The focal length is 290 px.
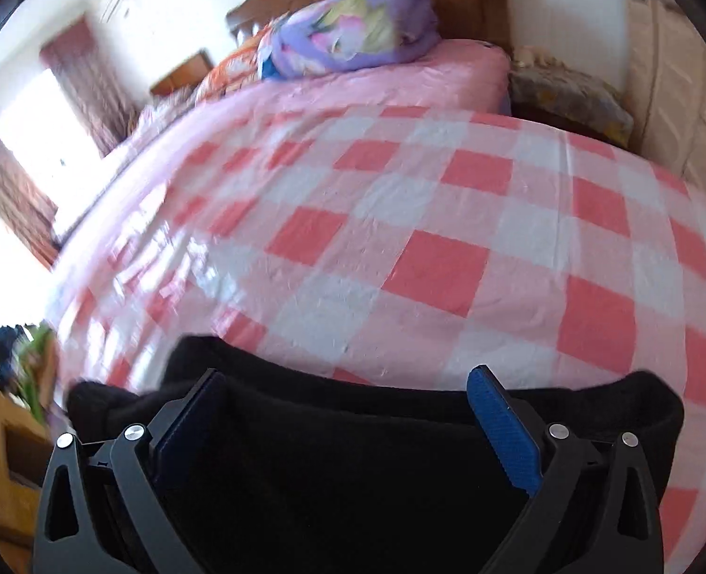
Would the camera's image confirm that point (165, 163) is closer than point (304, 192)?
No

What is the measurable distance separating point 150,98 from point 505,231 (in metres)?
4.10

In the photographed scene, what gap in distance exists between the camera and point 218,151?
1.390ft

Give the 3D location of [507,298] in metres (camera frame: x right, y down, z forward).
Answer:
(0.095, 0.007, 0.161)

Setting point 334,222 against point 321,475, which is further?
point 334,222

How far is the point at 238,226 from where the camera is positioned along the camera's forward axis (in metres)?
0.28

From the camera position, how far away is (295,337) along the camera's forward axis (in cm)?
18.8

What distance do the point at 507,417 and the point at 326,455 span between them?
3.04 inches

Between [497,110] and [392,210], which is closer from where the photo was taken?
[392,210]

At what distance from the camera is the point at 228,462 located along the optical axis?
0.11m

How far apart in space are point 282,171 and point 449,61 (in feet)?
2.84

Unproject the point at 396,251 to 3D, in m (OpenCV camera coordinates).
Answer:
(0.031, -0.025, 0.203)

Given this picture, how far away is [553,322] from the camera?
14.4cm

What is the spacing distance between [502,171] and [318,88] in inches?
32.59

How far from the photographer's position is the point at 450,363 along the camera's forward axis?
0.15 metres

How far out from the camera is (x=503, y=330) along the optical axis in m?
0.15

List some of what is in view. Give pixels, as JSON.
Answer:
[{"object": "cluttered wooden stand", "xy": [13, 402]}]

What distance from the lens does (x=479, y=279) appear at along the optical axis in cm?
17.4
